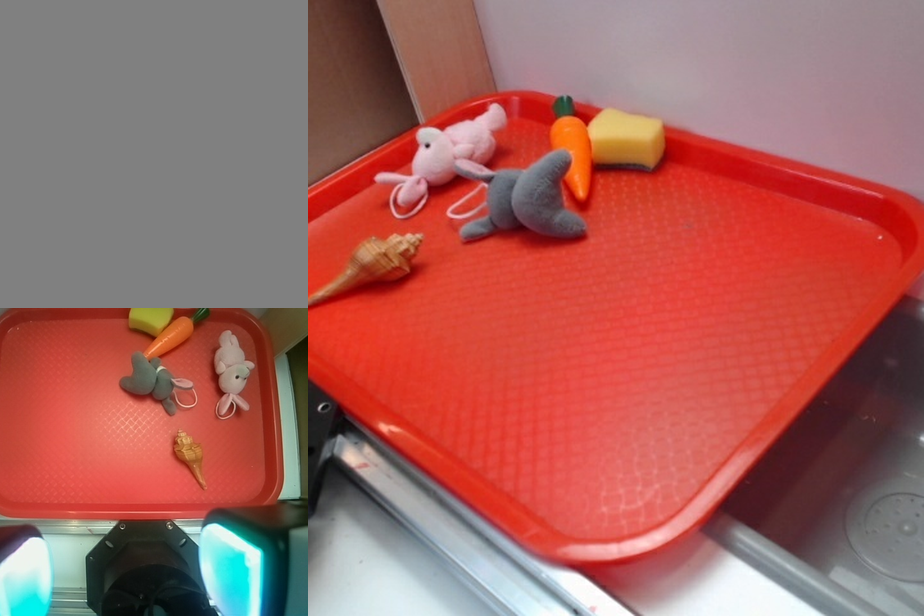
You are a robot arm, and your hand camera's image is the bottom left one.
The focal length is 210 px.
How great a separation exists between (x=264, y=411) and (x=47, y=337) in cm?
32.9

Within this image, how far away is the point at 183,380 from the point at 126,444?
107 millimetres

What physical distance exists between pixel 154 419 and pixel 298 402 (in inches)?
8.76

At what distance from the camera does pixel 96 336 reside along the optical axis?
29.0cm

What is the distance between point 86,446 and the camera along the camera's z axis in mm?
278

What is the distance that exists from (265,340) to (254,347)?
18 millimetres

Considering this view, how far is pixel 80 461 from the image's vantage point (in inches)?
10.86

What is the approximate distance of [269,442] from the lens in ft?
1.011

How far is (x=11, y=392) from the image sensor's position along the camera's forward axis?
10.56 inches

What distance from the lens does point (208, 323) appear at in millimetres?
316

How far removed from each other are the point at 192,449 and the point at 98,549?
0.171 m

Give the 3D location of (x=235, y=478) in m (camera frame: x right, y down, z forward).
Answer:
(0.113, 0.023, 0.305)

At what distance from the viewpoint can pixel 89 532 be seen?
0.273 m

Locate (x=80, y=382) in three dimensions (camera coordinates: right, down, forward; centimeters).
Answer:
(-10.2, -11.0, 28.3)

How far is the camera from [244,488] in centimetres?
30.5

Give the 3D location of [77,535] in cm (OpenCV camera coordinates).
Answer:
(-10.1, 9.9, 27.0)

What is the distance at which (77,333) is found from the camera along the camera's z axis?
28.7 centimetres

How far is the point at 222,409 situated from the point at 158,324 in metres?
0.143
